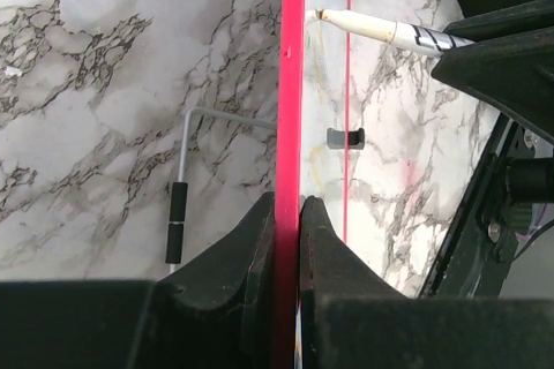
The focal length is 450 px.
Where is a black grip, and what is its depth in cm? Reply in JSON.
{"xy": [173, 251], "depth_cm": 29.8}
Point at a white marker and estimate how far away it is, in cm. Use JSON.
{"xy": [407, 37], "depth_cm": 17.5}
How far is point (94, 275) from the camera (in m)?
0.269
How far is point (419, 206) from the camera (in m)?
0.500
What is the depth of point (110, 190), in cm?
27.9
